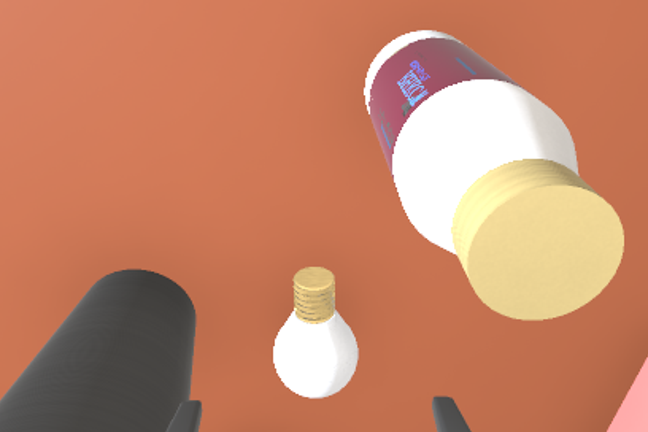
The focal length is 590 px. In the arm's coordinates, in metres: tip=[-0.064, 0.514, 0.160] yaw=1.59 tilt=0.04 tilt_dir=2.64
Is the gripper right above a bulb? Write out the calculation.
Bulb: pixel (315, 339)
Where the gripper would land: (309, 210)
Gap right in the picture ≈ 0.001 m
Gap up in the picture ≈ -0.043 m
Picture right, in the arm's axes = (cos(yaw), sin(yaw)) = (cos(1.59), sin(1.59)) = (-0.019, 1.000)
Picture up, in the arm's axes = (-sin(yaw), cos(yaw)) = (-1.000, -0.019)
Move = gap right × picture right + gap up × picture up = 0.001 × (-0.019, 1.000) + (-0.043) × (-1.000, -0.019) = (0.043, 0.002) m
New position = tip + move = (-0.064, 0.514) + (0.043, 0.002) = (-0.021, 0.516) m
Distance to move = √(0.043² + 0.002²) = 0.043 m
Lined up (within 0.02 m)? 0.043 ≥ 0.02, so no
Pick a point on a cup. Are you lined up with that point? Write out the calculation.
Cup: pixel (70, 407)
Where the gripper would land: (309, 210)
Gap right in the picture ≈ -0.070 m
Gap up in the picture ≈ -0.018 m
Picture right, in the arm's axes = (cos(yaw), sin(yaw)) = (cos(1.59), sin(1.59)) = (-0.019, 1.000)
Picture up, in the arm's axes = (-sin(yaw), cos(yaw)) = (-1.000, -0.019)
Move = gap right × picture right + gap up × picture up = -0.070 × (-0.019, 1.000) + (-0.018) × (-1.000, -0.019) = (0.019, -0.070) m
New position = tip + move = (-0.064, 0.514) + (0.019, -0.070) = (-0.045, 0.444) m
Distance to move = √(0.019² + (-0.070)²) = 0.073 m
Lined up (within 0.02 m)? 0.073 ≥ 0.02, so no
